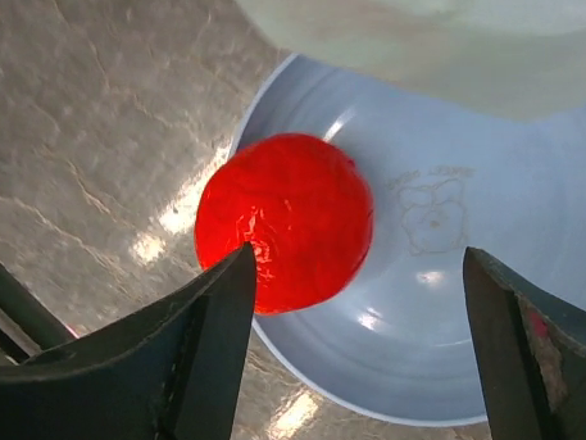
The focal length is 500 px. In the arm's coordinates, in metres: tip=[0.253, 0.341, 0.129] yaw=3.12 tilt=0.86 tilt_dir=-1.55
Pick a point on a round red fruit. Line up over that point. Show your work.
Round red fruit: at (285, 222)
Spot straight below the gripper: (368, 239)
Error right in the image ≈ -0.031 m
Error up in the image ≈ 0.008 m
Image right, in the arm's axes = (cos(yaw), sin(yaw)) = (cos(3.12), sin(3.12)) = (-1.000, 0.022)
Image up, in the arm's axes = (-sin(yaw), cos(yaw)) = (-0.022, -1.000)
Move = error right × image right + error up × image up = -0.031 × (-1.000, 0.022) + 0.008 × (-0.022, -1.000) = (0.031, -0.009) m
Target = tip + move = (0.253, 0.341) + (0.031, -0.009) = (0.284, 0.332) m
Length of the move = √(0.031² + (-0.009)²) = 0.032 m
Already lined up (within 0.02 m)? 0.032 ≥ 0.02, so no
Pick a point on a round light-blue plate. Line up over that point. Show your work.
Round light-blue plate: at (560, 254)
Spot straight below the gripper: (368, 239)
Error right in the image ≈ 0.094 m
Error up in the image ≈ -0.013 m
Image right, in the arm's axes = (cos(yaw), sin(yaw)) = (cos(3.12), sin(3.12)) = (-1.000, 0.022)
Image up, in the arm's axes = (-sin(yaw), cos(yaw)) = (-0.022, -1.000)
Move = error right × image right + error up × image up = 0.094 × (-1.000, 0.022) + (-0.013) × (-0.022, -1.000) = (-0.094, 0.015) m
Target = tip + move = (0.253, 0.341) + (-0.094, 0.015) = (0.159, 0.356) m
Length of the move = √((-0.094)² + 0.015²) = 0.095 m
Already lined up (within 0.02 m)? 0.095 ≥ 0.02, so no
